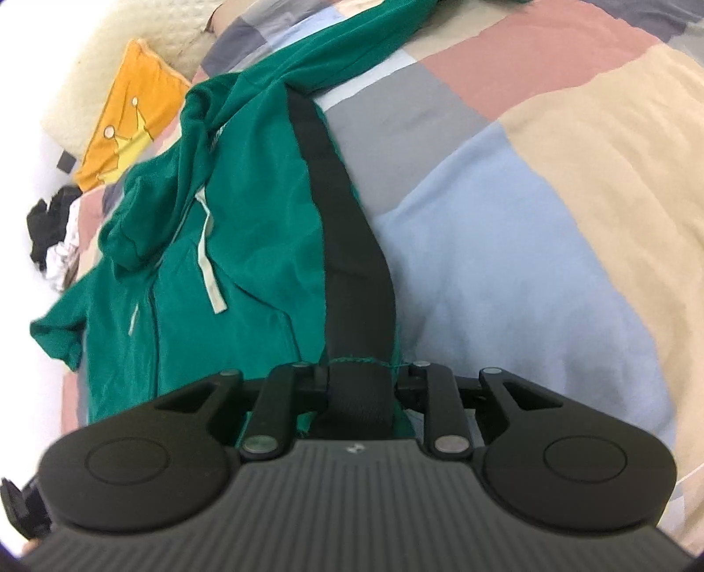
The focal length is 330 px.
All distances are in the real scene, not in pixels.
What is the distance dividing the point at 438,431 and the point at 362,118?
1.024 ft

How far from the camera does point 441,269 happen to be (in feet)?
0.599

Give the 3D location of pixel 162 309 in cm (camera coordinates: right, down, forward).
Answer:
(-22.0, 4.3, 32.2)

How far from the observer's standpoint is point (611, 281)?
0.130 meters

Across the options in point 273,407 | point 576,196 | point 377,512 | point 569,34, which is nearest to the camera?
point 377,512

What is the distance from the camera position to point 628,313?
0.119 meters

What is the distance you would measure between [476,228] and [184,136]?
1.340ft

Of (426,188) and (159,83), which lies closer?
(426,188)

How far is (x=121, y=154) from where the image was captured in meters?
0.838

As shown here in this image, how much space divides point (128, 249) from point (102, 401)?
234 mm

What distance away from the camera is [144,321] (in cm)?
33.9

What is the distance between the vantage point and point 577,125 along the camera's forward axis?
17.4cm

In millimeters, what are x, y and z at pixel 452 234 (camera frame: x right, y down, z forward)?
(56, -22, 187)

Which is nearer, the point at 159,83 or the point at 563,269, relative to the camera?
the point at 563,269

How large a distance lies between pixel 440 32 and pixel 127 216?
47.1cm

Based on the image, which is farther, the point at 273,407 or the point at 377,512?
the point at 273,407

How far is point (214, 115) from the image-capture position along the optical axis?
425 mm

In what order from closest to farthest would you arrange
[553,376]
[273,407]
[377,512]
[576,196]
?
[377,512] → [273,407] → [553,376] → [576,196]

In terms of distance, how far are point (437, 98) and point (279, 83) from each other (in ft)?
0.612

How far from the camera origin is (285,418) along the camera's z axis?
6.6cm

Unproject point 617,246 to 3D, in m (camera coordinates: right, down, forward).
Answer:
(0.140, -0.014, 0.135)

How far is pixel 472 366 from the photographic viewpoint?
152mm

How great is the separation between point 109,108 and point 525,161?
4.026 ft
